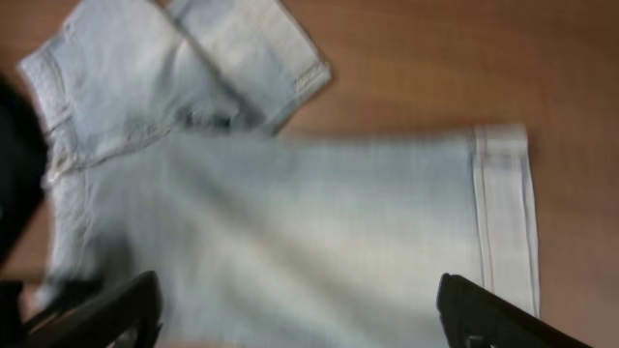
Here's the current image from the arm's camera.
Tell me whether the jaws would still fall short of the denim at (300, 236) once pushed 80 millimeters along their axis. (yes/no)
Yes
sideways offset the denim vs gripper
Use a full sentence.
Centering the tool tip on the denim calls for a sideways translation of 7 millimeters to the left.
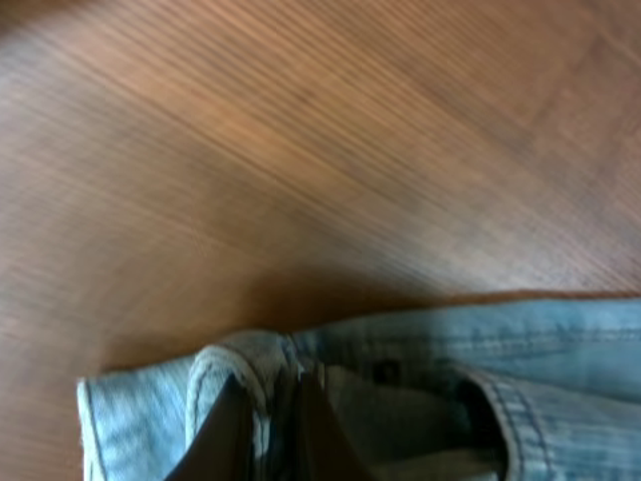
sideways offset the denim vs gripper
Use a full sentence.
Centering the tool tip on the denim calls for a sideways translation of 109 millimeters to the right.
